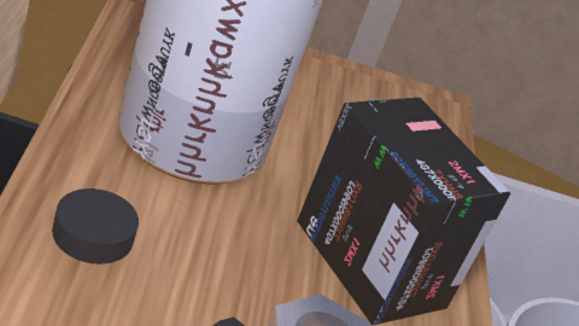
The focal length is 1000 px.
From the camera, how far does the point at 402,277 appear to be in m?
0.41

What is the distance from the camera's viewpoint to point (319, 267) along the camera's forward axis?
439 millimetres

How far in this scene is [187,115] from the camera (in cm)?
43.4

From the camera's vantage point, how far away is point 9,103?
267.3 centimetres

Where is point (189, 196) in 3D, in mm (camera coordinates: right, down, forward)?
(-45, 15, 451)

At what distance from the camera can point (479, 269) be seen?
47.2 centimetres

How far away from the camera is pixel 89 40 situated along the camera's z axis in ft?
1.74

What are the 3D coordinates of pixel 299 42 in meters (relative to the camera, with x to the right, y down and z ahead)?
(0.004, -0.051, 0.430)

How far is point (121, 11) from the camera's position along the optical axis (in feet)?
1.84

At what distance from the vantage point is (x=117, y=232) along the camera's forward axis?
1.317 ft

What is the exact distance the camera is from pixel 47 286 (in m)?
0.38
